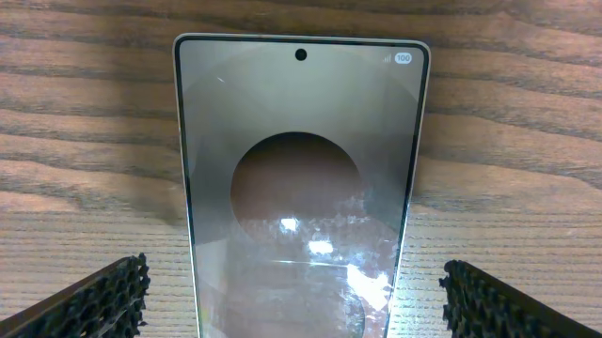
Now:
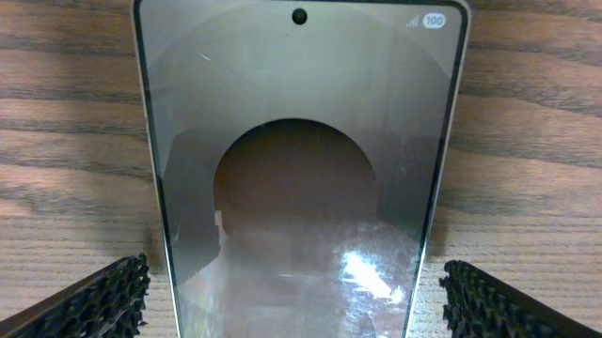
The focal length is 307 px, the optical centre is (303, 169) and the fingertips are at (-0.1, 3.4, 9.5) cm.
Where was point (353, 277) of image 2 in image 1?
[345, 263]
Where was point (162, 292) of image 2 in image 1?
[183, 279]
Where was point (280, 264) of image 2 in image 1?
[283, 251]
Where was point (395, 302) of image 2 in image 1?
[380, 286]
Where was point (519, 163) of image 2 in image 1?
[481, 169]
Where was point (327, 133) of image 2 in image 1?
[322, 144]
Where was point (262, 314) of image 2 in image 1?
[269, 295]
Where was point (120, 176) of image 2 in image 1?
[153, 178]
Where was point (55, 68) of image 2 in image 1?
[108, 92]
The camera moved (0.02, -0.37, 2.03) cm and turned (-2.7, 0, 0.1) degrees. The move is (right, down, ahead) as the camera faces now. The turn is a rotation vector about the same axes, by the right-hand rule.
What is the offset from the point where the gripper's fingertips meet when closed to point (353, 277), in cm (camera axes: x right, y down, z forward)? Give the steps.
Match in image 1: (345, 263)
Lens distortion: small
Without the rotation = (345, 263) rotated by (2.7, 0, -0.1) degrees = (345, 247)
Shift in y = 247 − 277 = -30 px
Pixels from centre = 247 − 169 = 78 px
Depth = (focal length × move down − pixels from centre × move ahead) ÷ shift = (307 × (-0.37) − 78 × 2.03) ÷ (-30) = (-113.59 − 158.34) ÷ (-30) = -271.93 ÷ (-30) = 9.1 cm
Right of the camera = (x − centre x) × depth ÷ focal length = (353 − 303) × 9.1 ÷ 307 = 1.5 cm
Down from the camera = (y − centre y) × depth ÷ focal length = (277 − 169) × 9.1 ÷ 307 = 3.2 cm
From the fingertips = (right, down, depth) − fingertips = (1.5, 3.2, 9.1) − (-0.1, 3.4, 9.5) = (1.6, -0.2, -0.4) cm
Between the fingers? yes
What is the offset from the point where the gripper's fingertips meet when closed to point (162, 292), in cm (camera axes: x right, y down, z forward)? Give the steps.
Match in image 1: (183, 279)
Lens distortion: small
Without the rotation = (183, 279) rotated by (2.7, 0, -0.1) degrees = (185, 263)
Shift in y = 263 − 292 = -29 px
Pixels from centre = 263 − 169 = 94 px
Depth = (focal length × move down − pixels from centre × move ahead) ÷ shift = (307 × (-0.37) − 94 × 2.03) ÷ (-29) = (-113.59 − 190.82) ÷ (-29) = -304.41 ÷ (-29) = 10.5 cm
Right of the camera = (x − centre x) × depth ÷ focal length = (162 − 303) × 10.5 ÷ 307 = -4.8 cm
Down from the camera = (y − centre y) × depth ÷ focal length = (292 − 169) × 10.5 ÷ 307 = 4.2 cm
From the fingertips = (right, down, depth) − fingertips = (-4.8, 4.2, 10.5) − (-0.1, 3.4, 9.5) = (-4.7, 0.8, 1.0) cm
Between the fingers? maybe
